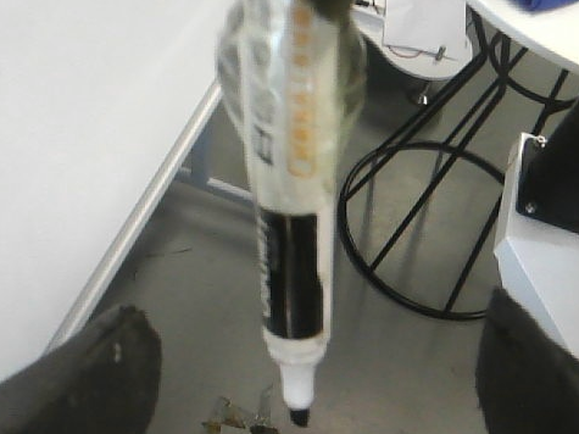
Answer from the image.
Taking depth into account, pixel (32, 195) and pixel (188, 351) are 81 centimeters apart.
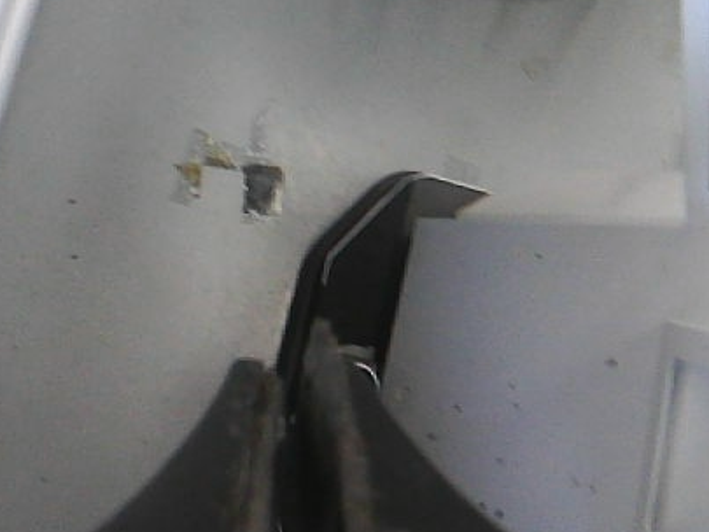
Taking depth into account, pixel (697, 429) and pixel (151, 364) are 69 centimeters apart.
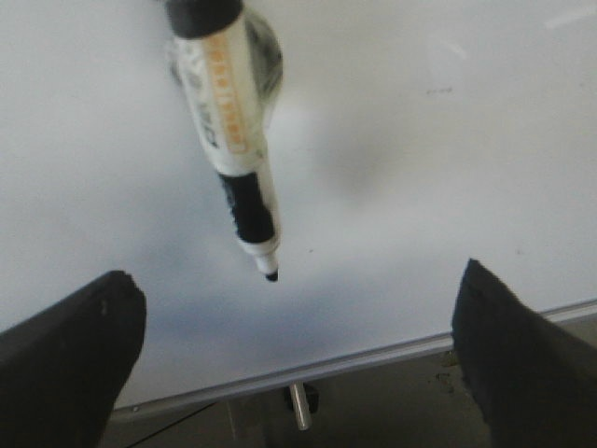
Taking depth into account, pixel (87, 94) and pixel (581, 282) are 21 centimeters apart.
